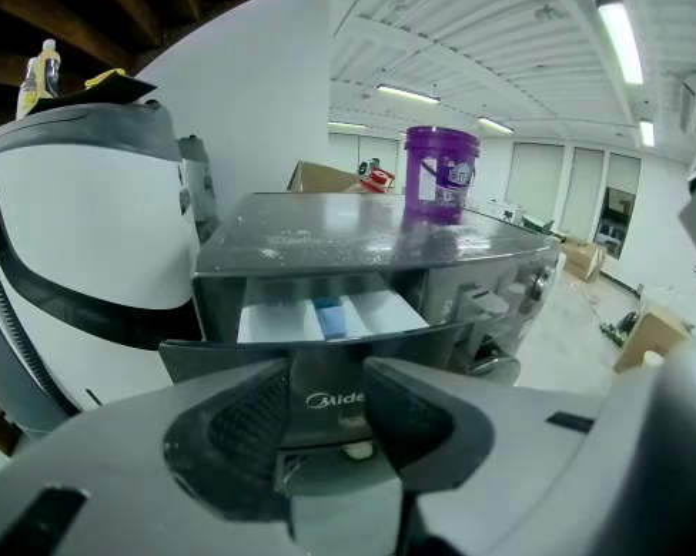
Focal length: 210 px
1. Which would the camera see as farther away: point x=334, y=184 or point x=381, y=143?
point x=381, y=143
2. What depth would a depth sensor at the camera report for point x=315, y=402? Measure in millimetres. Roughly is fine.
119 mm
3. Depth-wise, how much farther is point x=451, y=290 than point x=323, y=382? Measure in millimetres. Roughly is fine.
113 mm
4. the camera and point x=131, y=186 less than 130 mm apart?
no
5. Camera-to-point x=351, y=52 range? Measure in millimetres. Roughly is fine.
2044 mm
6. How far do you reckon point x=131, y=186 is from point x=315, y=402? Measure in millimetres. Roughly is fine.
397 mm
